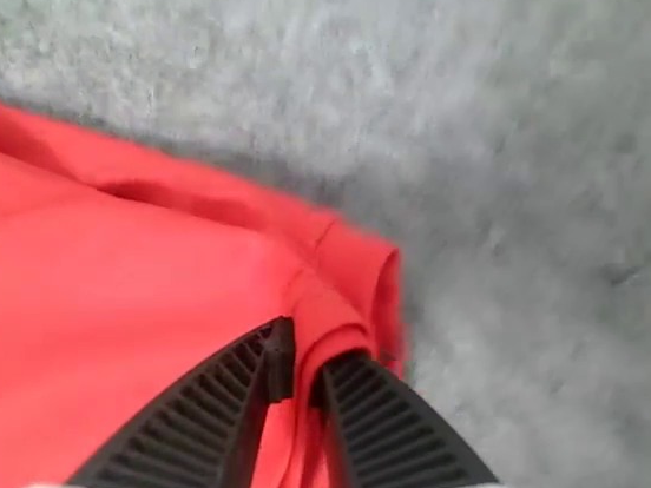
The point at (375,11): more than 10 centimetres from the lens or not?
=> Yes.
